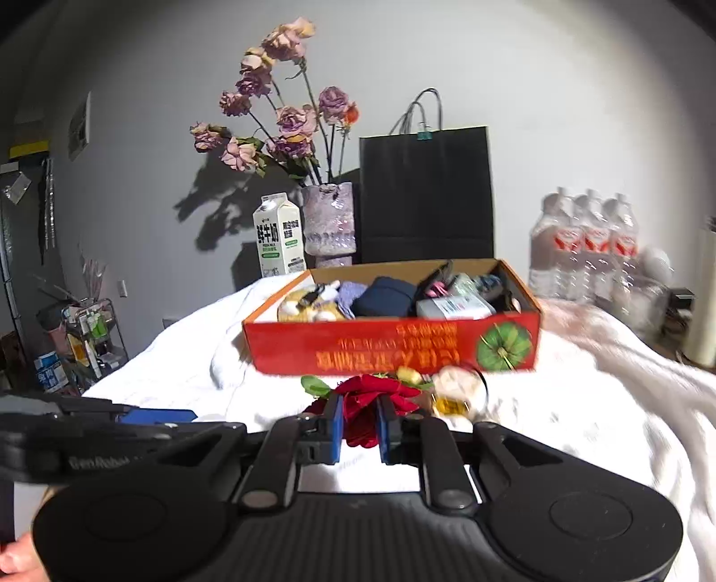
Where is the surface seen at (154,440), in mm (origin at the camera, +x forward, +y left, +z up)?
(122, 92, -53)

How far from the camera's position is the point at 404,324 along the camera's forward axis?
0.316 meters

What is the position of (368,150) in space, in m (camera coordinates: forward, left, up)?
(0.563, -0.016, 0.321)

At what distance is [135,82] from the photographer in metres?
0.861

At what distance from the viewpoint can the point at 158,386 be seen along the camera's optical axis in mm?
369

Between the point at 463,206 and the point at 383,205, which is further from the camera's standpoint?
the point at 383,205

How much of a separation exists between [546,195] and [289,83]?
64.4 cm

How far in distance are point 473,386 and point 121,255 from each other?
1587 mm

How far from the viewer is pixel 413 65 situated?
535mm

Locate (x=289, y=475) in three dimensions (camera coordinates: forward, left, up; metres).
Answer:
(0.064, 0.015, -0.032)

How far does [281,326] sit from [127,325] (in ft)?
5.016

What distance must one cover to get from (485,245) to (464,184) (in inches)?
4.28

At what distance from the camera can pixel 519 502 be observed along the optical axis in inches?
2.01

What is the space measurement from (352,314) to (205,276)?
31.99 inches

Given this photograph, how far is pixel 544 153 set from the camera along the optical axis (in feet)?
1.656

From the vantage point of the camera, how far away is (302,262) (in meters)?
0.698

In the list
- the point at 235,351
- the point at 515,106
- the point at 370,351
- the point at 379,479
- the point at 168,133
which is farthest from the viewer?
the point at 168,133

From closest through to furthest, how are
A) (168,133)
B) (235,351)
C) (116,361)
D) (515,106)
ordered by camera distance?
(235,351), (515,106), (168,133), (116,361)

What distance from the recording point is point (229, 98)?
0.515m

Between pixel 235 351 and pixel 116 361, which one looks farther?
pixel 116 361

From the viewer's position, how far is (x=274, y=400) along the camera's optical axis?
0.971ft

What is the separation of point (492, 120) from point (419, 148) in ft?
0.566

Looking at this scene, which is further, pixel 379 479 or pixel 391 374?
pixel 391 374
